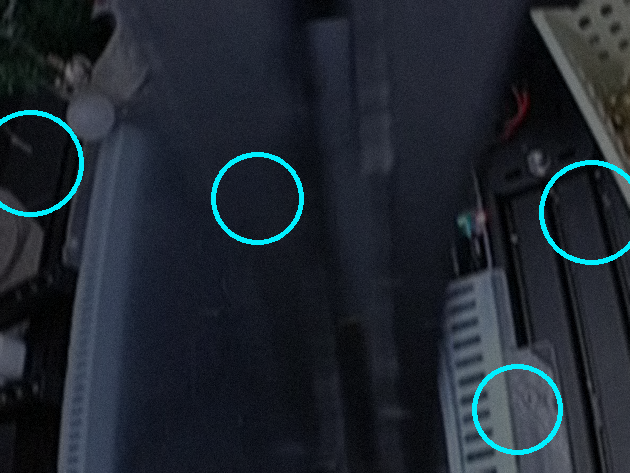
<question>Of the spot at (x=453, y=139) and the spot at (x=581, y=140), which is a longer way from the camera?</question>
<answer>the spot at (x=581, y=140)</answer>
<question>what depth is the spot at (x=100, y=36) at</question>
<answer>719 millimeters</answer>
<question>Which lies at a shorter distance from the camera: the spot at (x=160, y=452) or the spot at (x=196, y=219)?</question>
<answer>the spot at (x=160, y=452)</answer>
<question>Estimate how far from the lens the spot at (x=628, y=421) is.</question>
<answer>329 millimeters</answer>
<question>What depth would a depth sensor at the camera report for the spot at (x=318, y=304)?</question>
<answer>68 millimeters</answer>
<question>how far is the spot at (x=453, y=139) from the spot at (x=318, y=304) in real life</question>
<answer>20 millimeters</answer>
